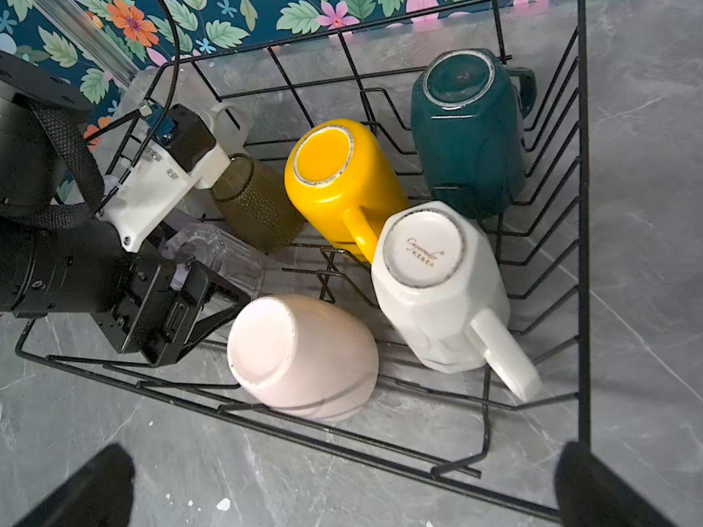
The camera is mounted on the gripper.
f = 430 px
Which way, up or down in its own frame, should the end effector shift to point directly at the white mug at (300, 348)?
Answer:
Down
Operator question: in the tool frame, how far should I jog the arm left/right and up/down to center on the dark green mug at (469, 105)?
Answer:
Right 0.085 m, up 0.030 m
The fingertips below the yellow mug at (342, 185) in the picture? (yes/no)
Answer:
Yes
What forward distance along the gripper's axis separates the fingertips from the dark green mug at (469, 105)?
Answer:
0.209 m
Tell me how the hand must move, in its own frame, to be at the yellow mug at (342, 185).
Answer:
Right 0.006 m, down 0.024 m, forward 0.220 m
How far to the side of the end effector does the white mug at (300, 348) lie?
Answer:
Left 0.020 m
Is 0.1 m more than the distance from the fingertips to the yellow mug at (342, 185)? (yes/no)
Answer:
No
